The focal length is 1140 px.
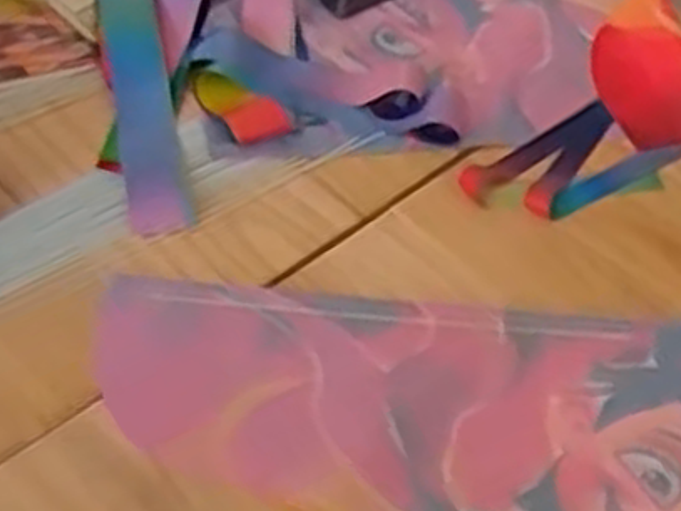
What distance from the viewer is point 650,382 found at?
2.498 feet

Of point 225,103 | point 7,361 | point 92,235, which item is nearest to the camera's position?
point 7,361

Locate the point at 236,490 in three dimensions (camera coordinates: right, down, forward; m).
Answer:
(-0.063, 0.141, 0.679)

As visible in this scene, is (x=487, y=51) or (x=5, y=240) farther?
(x=487, y=51)

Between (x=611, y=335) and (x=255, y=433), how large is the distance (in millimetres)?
255

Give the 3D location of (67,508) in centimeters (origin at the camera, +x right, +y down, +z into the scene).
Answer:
(-16.1, 14.9, 66.0)

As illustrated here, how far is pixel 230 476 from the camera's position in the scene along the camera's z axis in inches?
26.93

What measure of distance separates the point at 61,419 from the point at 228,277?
0.512ft

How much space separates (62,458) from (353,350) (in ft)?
0.657

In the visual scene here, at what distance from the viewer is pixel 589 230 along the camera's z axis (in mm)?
852

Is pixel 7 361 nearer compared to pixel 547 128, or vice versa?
pixel 7 361

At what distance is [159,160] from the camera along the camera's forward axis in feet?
2.769

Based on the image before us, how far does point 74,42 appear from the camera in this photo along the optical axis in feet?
2.976

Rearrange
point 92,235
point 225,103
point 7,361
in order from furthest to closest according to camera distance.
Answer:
1. point 225,103
2. point 92,235
3. point 7,361

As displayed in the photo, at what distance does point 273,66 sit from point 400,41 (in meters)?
0.116

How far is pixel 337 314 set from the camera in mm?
769

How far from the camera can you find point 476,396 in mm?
742

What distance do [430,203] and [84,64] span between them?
0.289m

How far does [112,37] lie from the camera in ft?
2.942

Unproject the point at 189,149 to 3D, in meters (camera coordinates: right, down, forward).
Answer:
(-0.112, -0.077, 0.856)

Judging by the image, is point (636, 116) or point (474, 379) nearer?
point (474, 379)

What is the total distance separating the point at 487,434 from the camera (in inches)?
28.47

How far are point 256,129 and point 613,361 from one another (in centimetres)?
31.1
